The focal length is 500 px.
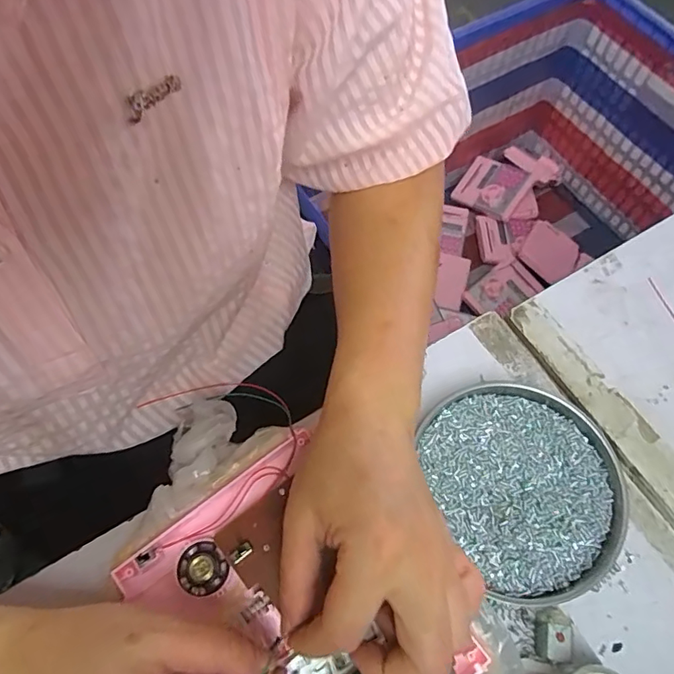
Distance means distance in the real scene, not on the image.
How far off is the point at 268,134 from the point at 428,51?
11.7 centimetres

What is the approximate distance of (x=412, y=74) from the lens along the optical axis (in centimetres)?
30.6

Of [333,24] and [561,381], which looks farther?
[561,381]

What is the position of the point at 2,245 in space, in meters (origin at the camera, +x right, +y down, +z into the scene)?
(-0.138, -0.037, 0.213)

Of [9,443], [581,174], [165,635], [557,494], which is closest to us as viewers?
[165,635]

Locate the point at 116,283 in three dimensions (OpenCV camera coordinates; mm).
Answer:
(-104, -25, 241)

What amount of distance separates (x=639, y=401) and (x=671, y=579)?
0.387 ft

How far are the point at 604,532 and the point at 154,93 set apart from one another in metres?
0.34

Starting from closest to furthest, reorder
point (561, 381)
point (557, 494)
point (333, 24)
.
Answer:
point (333, 24) < point (557, 494) < point (561, 381)

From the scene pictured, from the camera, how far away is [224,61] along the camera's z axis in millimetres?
220

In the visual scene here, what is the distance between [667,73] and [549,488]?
102.5cm

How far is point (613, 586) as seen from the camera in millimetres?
305

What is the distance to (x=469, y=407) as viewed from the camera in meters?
0.34

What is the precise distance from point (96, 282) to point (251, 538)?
15.8cm

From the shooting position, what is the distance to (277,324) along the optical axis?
0.38 m

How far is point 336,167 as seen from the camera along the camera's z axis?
0.34m

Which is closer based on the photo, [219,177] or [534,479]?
[219,177]

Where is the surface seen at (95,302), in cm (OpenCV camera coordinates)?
(-11.5, -1.6, 24.3)

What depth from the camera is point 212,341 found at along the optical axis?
1.146ft

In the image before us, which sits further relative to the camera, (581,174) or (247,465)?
(581,174)

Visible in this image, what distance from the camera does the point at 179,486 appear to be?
11.58 inches

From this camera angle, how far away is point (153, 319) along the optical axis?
0.27m

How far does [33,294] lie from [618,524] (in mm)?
349
